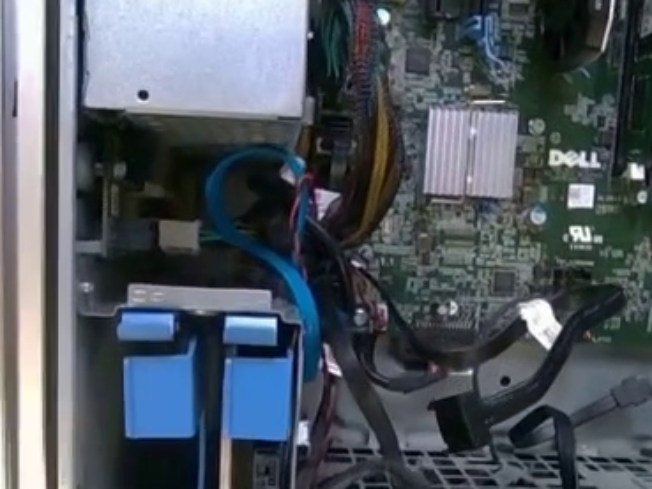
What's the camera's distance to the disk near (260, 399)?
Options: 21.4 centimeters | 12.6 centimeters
21.4 centimeters

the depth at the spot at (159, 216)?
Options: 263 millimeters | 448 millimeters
263 millimeters

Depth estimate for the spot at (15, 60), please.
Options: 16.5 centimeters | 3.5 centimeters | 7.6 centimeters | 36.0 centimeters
36.0 centimeters

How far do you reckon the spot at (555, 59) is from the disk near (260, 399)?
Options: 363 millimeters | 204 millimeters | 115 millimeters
204 millimeters

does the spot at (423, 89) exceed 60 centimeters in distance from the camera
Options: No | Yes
No

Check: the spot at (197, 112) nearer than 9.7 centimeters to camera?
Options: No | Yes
No

